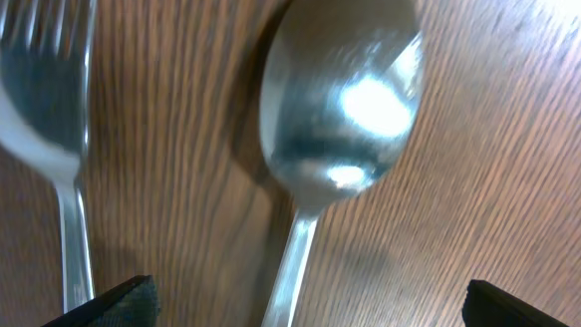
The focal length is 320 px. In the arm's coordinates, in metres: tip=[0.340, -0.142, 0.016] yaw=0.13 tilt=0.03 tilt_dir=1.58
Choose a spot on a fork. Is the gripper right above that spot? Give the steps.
Fork: pixel (44, 26)
Spot straight below the gripper: (307, 252)
Gap right in the image ~ -0.071 m
Gap up in the image ~ 0.072 m
Image right, in the arm's axes = (cos(yaw), sin(yaw)) = (cos(0.13), sin(0.13)) = (0.992, 0.130)
Image up, in the arm's axes = (-sin(yaw), cos(yaw)) = (-0.130, 0.992)
Move = gap right * image right + gap up * image up = -0.071 * (0.992, 0.130) + 0.072 * (-0.130, 0.992) = (-0.080, 0.062) m
Goal = tip + move = (0.340, -0.142) + (-0.080, 0.062) = (0.260, -0.080) m
Length of the move = sqrt((-0.080)**2 + 0.062**2) = 0.101 m
Lined up (within 0.02 m)? 0.101 >= 0.02, so no
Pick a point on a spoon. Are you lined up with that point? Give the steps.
Spoon: pixel (341, 95)
Spot straight below the gripper: (307, 252)
Gap right in the image ~ 0.008 m
Gap up in the image ~ 0.055 m
Image right, in the arm's axes = (cos(yaw), sin(yaw)) = (cos(0.13), sin(0.13)) = (0.992, 0.130)
Image up, in the arm's axes = (-sin(yaw), cos(yaw)) = (-0.130, 0.992)
Move = gap right * image right + gap up * image up = 0.008 * (0.992, 0.130) + 0.055 * (-0.130, 0.992) = (0.001, 0.056) m
Goal = tip + move = (0.340, -0.142) + (0.001, 0.056) = (0.341, -0.086) m
Length of the move = sqrt(0.001**2 + 0.056**2) = 0.056 m
Lined up (within 0.02 m)? 0.056 >= 0.02, so no
